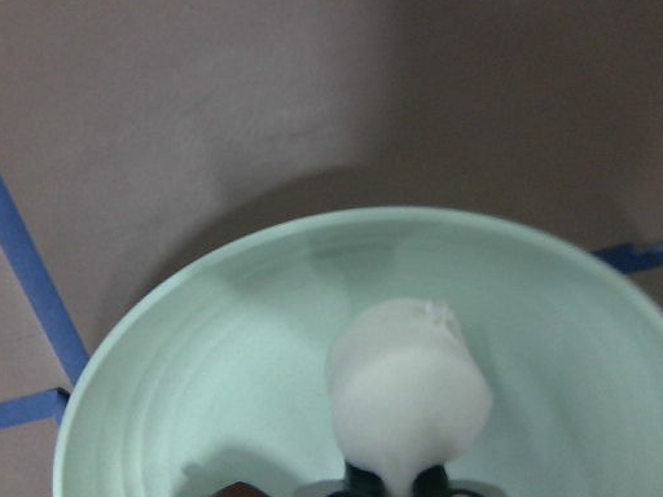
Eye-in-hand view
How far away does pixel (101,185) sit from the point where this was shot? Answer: Approximately 7.0 in.
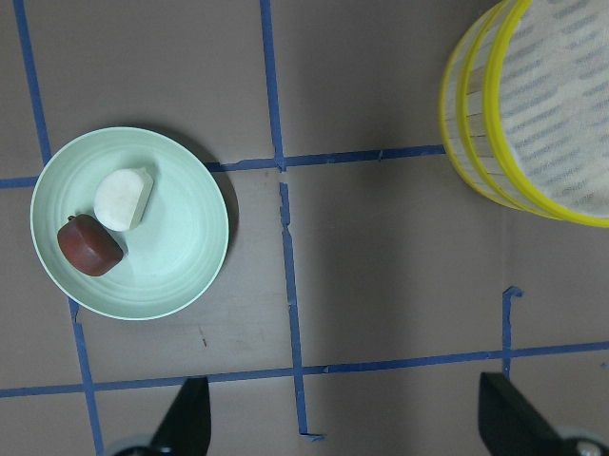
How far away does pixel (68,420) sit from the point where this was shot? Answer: Approximately 20.4 in.
